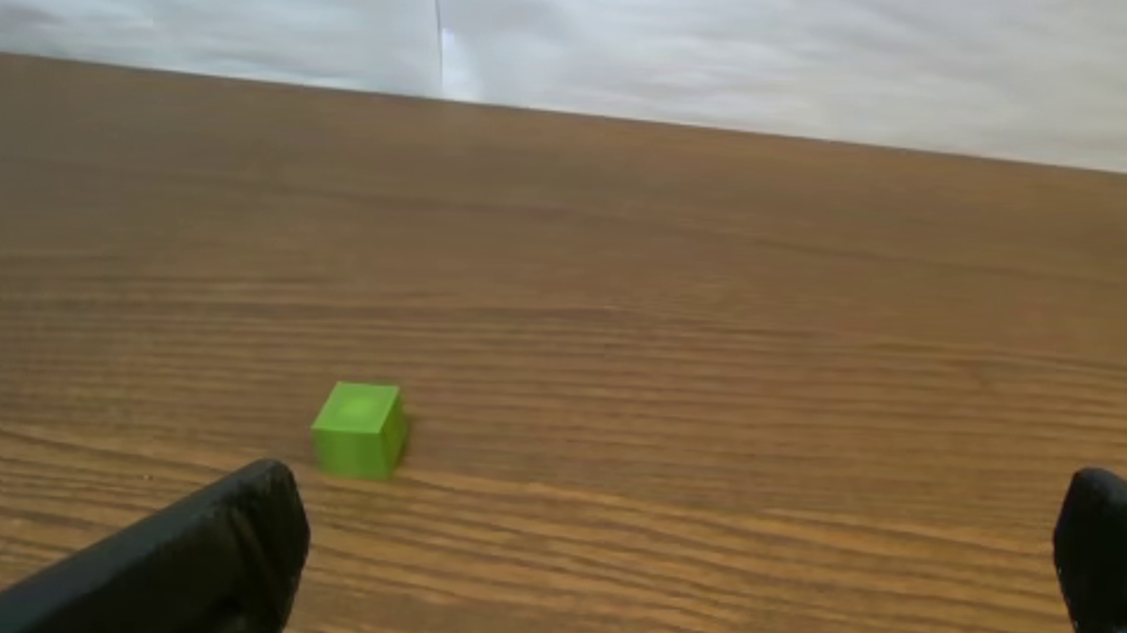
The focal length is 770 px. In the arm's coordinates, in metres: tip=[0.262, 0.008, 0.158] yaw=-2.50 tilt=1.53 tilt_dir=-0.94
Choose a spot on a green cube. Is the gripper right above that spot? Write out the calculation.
Green cube: at (363, 424)
Where the gripper would land: below the image
Offset right in the image ≈ -0.115 m
Offset up in the image ≈ 0.156 m
Image right, in the arm's axes = (cos(yaw), sin(yaw)) = (cos(-2.50), sin(-2.50)) = (-0.801, -0.598)
Image up, in the arm's axes = (-sin(yaw), cos(yaw)) = (0.598, -0.801)
Move = offset right · image right + offset up · image up = -0.115 · (-0.801, -0.598) + 0.156 · (0.598, -0.801) = (0.185, -0.056) m
New position = tip + move = (0.262, 0.008) + (0.185, -0.056) = (0.447, -0.048) m
Length of the move = √(0.185² + (-0.056)²) = 0.193 m
Lined up (within 0.02 m)? 0.193 ≥ 0.02, so no
